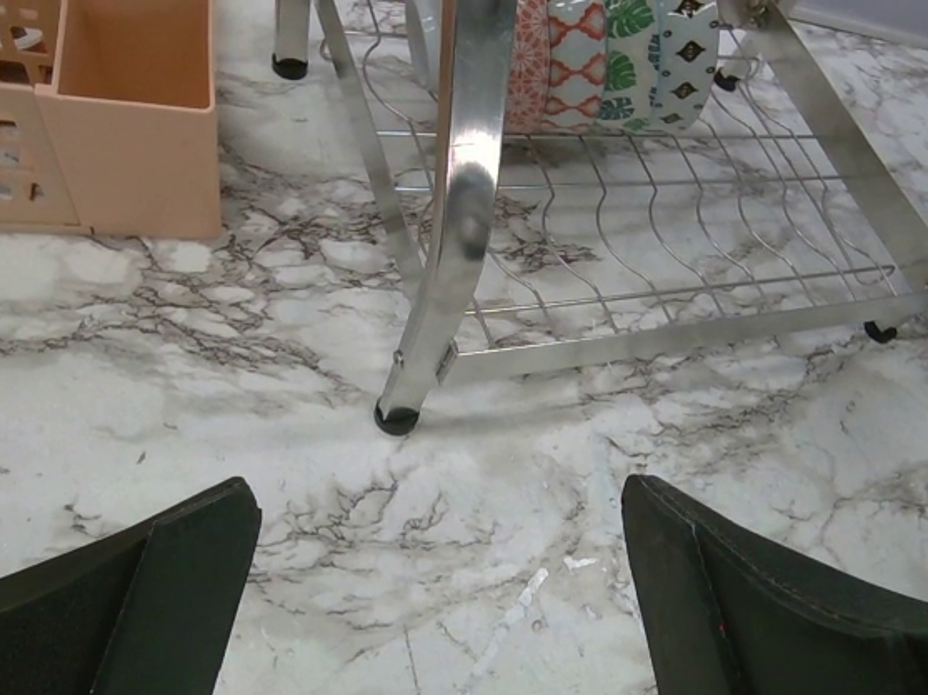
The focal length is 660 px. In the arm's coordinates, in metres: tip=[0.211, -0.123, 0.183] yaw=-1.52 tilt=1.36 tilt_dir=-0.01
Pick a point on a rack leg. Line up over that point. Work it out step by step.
Rack leg: at (289, 70)
Spot straight below the gripper: (354, 619)
Gap right in the image ≈ -0.069 m
Gap up in the image ≈ 0.344 m
Image right, in the arm's axes = (cos(yaw), sin(yaw)) = (cos(-1.52), sin(-1.52)) = (0.051, -0.999)
Image up, in the arm's axes = (-sin(yaw), cos(yaw)) = (0.999, 0.051)
Move = gap right · image right + gap up · image up = -0.069 · (0.051, -0.999) + 0.344 · (0.999, 0.051) = (0.340, 0.086) m
Goal = tip + move = (0.211, -0.123) + (0.340, 0.086) = (0.551, -0.037) m
Length of the move = √(0.340² + 0.086²) = 0.351 m
Lined up before the move (within 0.02 m)? 0.351 ≥ 0.02, so no
